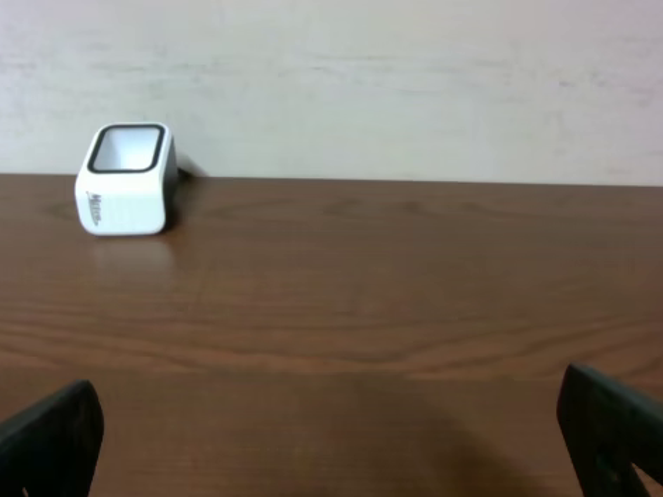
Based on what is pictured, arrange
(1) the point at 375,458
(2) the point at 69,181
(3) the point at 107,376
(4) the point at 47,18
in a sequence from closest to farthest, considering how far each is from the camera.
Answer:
(1) the point at 375,458
(3) the point at 107,376
(4) the point at 47,18
(2) the point at 69,181

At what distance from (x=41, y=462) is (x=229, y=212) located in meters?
0.466

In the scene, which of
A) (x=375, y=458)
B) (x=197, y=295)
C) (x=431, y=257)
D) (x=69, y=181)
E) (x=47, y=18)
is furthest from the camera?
(x=69, y=181)

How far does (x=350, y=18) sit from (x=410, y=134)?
0.154 meters

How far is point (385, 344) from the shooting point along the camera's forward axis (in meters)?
0.348

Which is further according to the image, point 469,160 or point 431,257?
point 469,160

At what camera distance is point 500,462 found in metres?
0.266

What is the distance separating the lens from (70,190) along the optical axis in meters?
0.570

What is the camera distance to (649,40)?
0.520 m

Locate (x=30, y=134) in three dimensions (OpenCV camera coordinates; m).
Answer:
(-0.392, -0.149, 0.578)

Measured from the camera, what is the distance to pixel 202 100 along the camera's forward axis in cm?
55.6

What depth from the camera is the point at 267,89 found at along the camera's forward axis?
54.9 centimetres

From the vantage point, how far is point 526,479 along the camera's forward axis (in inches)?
10.13

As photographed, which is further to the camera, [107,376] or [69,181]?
[69,181]

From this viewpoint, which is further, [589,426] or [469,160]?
[469,160]

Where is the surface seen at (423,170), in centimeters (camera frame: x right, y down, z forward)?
(12.1, -10.3, 60.5)

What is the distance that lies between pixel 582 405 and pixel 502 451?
0.694 ft

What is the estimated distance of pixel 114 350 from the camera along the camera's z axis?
13.10 inches

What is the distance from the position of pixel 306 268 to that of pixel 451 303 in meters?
0.136

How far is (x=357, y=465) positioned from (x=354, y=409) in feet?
0.130

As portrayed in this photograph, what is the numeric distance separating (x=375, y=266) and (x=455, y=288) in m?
0.077

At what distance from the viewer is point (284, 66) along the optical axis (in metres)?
0.535

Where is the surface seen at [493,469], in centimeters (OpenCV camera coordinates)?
(9.3, 12.6, 26.2)
